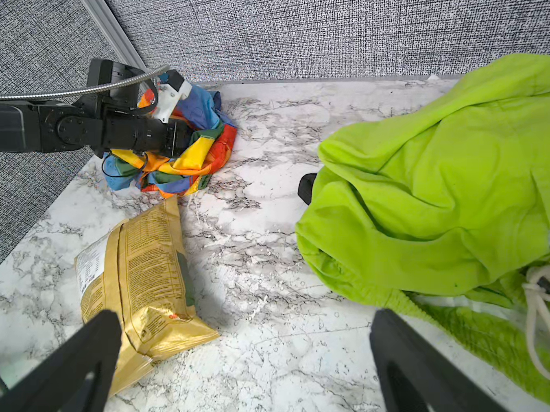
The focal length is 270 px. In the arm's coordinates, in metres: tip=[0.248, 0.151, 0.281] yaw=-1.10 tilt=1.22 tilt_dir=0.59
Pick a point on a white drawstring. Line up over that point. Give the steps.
White drawstring: pixel (544, 295)
Spot straight below the gripper: (329, 398)
Offset right in the image ≈ 0.179 m
Offset up in the image ≈ 0.045 m
Image right, in the arm's axes = (cos(yaw), sin(yaw)) = (cos(-1.10), sin(-1.10)) = (0.454, -0.891)
Image up, in the arm's axes = (-sin(yaw), cos(yaw)) = (0.891, 0.454)
Move = offset right × image right + offset up × image up = 0.179 × (0.454, -0.891) + 0.045 × (0.891, 0.454) = (0.121, -0.139) m
New position = tip + move = (0.248, 0.151) + (0.121, -0.139) = (0.369, 0.012) m
Distance to move = √(0.121² + (-0.139)²) = 0.184 m
Already lined up (within 0.02 m)? 0.184 ≥ 0.02, so no
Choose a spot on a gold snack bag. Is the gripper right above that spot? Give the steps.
Gold snack bag: pixel (138, 270)
Spot straight below the gripper: (329, 398)
Offset right in the image ≈ -0.222 m
Offset up in the image ≈ 0.133 m
Image right, in the arm's axes = (cos(yaw), sin(yaw)) = (cos(-1.10), sin(-1.10)) = (0.454, -0.891)
Image up, in the arm's axes = (-sin(yaw), cos(yaw)) = (0.891, 0.454)
Move = offset right × image right + offset up × image up = -0.222 × (0.454, -0.891) + 0.133 × (0.891, 0.454) = (0.018, 0.258) m
New position = tip + move = (0.248, 0.151) + (0.018, 0.258) = (0.266, 0.409) m
Distance to move = √(0.018² + 0.258²) = 0.259 m
Lined up (within 0.02 m)? 0.259 ≥ 0.02, so no
